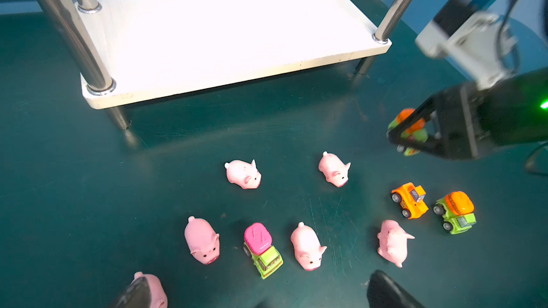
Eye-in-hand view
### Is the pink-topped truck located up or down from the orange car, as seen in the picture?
down

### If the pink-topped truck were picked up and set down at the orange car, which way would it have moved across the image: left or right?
right

